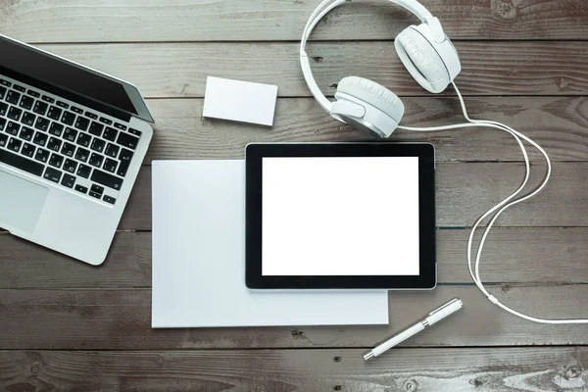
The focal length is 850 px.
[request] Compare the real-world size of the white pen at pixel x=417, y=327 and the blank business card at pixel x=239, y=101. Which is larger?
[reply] white pen
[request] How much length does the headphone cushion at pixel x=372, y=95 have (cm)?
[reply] 8.3
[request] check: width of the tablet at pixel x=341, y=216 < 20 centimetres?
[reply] no
